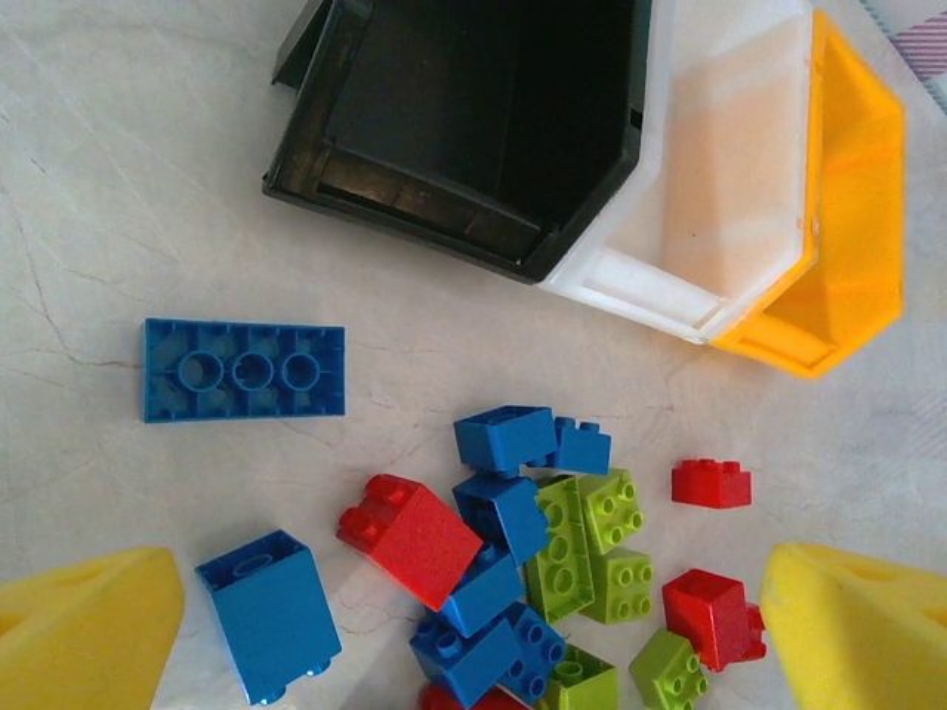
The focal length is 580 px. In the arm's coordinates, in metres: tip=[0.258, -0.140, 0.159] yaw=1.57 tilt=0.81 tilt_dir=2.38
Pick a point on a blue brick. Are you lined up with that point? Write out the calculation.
Blue brick: at (264, 585)
Spot straight below the gripper: (235, 489)
Gap right in the picture ≈ 0.001 m
Gap up in the picture ≈ -0.027 m
Picture right, in the arm's axes = (cos(yaw), sin(yaw)) = (cos(1.57), sin(1.57)) = (0.001, 1.000)
Picture up, in the arm's axes = (-sin(yaw), cos(yaw)) = (-1.000, 0.001)
Move = gap right × picture right + gap up × picture up = 0.001 × (0.001, 1.000) + (-0.027) × (-1.000, 0.001) = (0.027, 0.001) m
Goal = tip + move = (0.258, -0.140) + (0.027, 0.001) = (0.285, -0.139) m
Length of the move = √(0.027² + 0.001²) = 0.027 m
Lined up (within 0.02 m)? 0.027 ≥ 0.02, so no
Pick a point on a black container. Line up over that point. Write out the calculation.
Black container: at (471, 126)
Spot straight below the gripper: (235, 489)
Gap right in the picture ≈ 0.097 m
Gap up in the picture ≈ 0.159 m
Picture right, in the arm's axes = (cos(yaw), sin(yaw)) = (cos(1.57), sin(1.57)) = (0.001, 1.000)
Picture up, in the arm's axes = (-sin(yaw), cos(yaw)) = (-1.000, 0.001)
Move = gap right × picture right + gap up × picture up = 0.097 × (0.001, 1.000) + 0.159 × (-1.000, 0.001) = (-0.159, 0.097) m
Goal = tip + move = (0.258, -0.140) + (-0.159, 0.097) = (0.099, -0.043) m
Length of the move = √((-0.159)² + 0.097²) = 0.186 m
Lined up before moving (within 0.02 m)? 0.186 ≥ 0.02, so no
